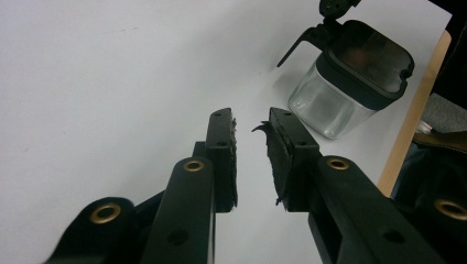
estimated width of the dark lid at 364,63: 71mm
camera-to-dark lid at 364,63 distance: 199mm
